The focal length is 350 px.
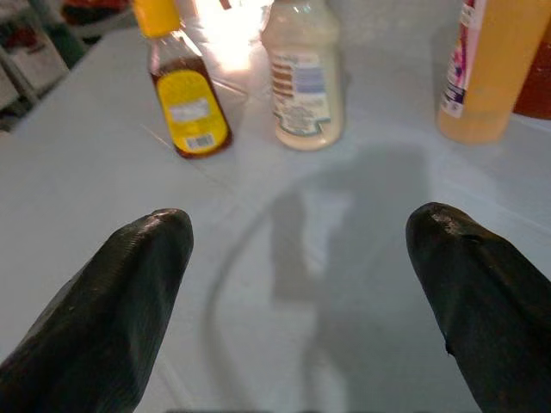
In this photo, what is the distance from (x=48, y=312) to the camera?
6.0cm

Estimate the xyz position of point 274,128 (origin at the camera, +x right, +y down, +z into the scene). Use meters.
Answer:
(-0.003, -0.077, 0.343)

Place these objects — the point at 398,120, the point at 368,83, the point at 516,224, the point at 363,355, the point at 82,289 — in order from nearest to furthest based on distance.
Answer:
the point at 82,289
the point at 363,355
the point at 516,224
the point at 398,120
the point at 368,83

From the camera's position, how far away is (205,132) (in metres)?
0.307

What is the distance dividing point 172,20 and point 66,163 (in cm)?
20.0

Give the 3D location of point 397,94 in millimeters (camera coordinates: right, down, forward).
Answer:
(122, -115, 355)

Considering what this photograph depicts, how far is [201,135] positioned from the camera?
1.006 feet

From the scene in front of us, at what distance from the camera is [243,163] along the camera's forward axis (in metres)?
0.312

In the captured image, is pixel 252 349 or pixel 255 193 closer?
pixel 252 349

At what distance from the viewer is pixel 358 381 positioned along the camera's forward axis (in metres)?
0.173

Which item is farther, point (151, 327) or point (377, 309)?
point (377, 309)

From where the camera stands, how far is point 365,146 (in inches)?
11.87

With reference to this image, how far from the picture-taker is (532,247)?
21.0cm

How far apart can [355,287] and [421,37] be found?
38.3cm

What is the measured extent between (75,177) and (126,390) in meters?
0.328

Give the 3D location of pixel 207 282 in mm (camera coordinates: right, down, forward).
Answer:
(-46, 49, 228)

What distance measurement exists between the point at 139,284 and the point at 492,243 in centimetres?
7.2

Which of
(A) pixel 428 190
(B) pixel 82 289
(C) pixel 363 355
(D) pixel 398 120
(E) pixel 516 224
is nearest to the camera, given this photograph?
(B) pixel 82 289

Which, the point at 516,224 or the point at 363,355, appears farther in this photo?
the point at 516,224

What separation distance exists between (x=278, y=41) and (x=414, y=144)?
140mm

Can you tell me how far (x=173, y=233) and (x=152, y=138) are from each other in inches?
12.18

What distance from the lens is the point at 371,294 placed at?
0.205 m

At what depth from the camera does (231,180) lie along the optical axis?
0.979 ft
